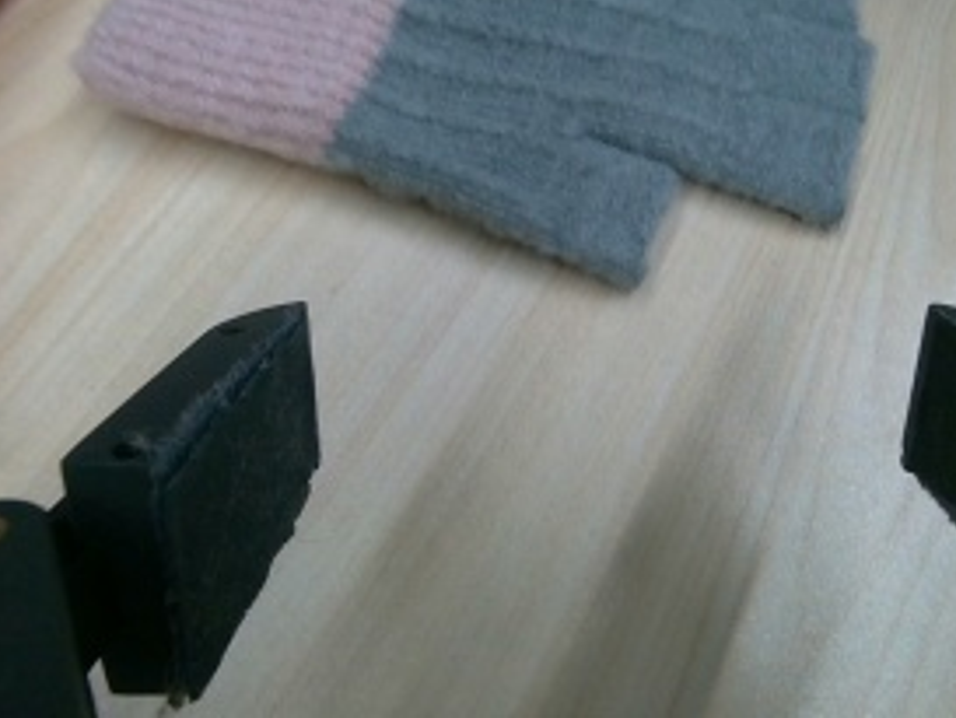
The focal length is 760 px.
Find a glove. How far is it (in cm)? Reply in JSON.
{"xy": [523, 50], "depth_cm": 15.8}
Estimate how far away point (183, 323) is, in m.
0.140
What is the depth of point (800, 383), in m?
0.141
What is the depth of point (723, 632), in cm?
12.2
